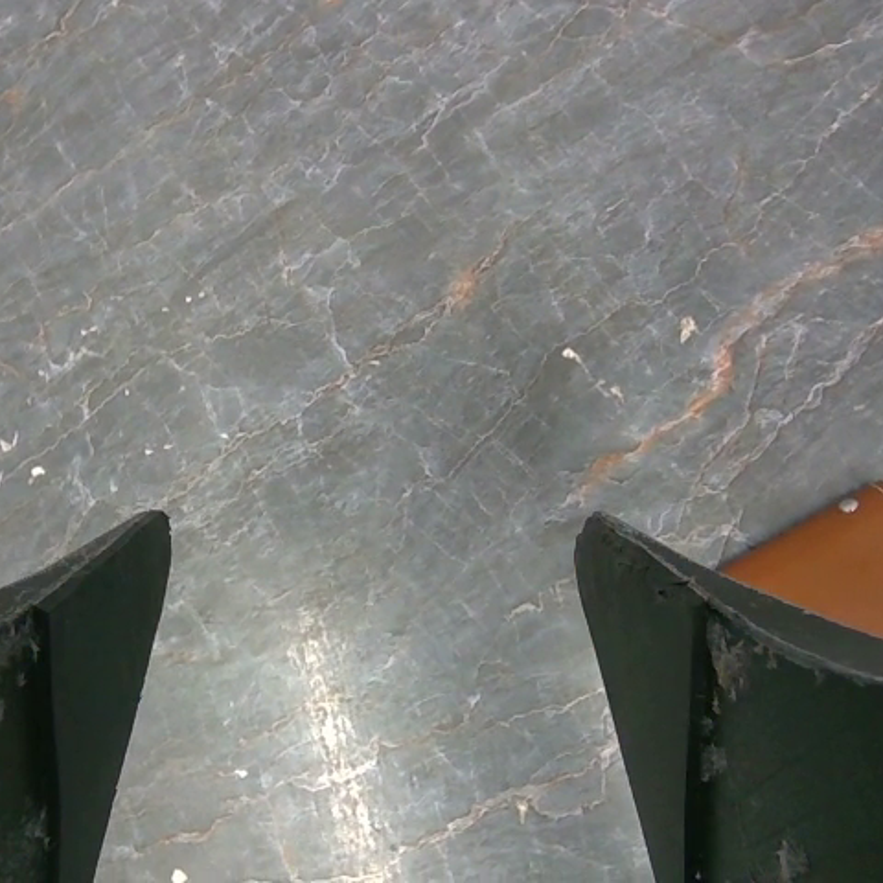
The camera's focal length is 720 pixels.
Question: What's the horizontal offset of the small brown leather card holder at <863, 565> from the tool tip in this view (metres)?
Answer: The arm's lateral step to align the jaws with the small brown leather card holder at <863, 565> is 0.178 m to the right.

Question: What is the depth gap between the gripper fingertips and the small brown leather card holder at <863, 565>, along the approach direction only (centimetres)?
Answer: The along-axis distance from the fingertips to the small brown leather card holder at <863, 565> works out to 4.6 cm.

